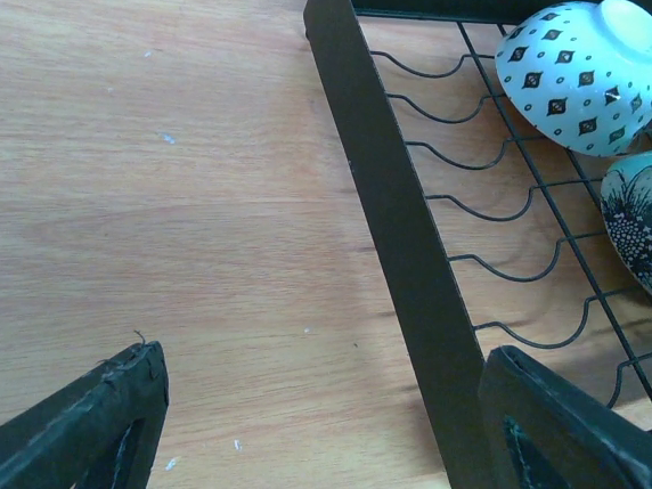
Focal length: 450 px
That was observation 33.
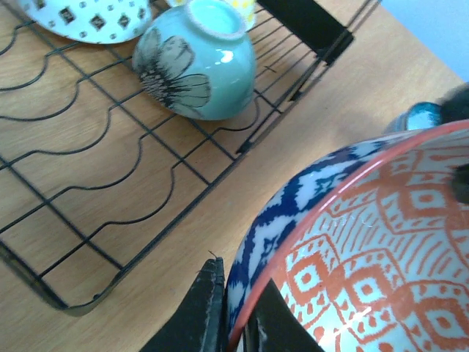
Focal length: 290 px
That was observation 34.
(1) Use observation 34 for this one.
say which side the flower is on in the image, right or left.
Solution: Left
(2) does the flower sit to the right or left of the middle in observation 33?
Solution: Right
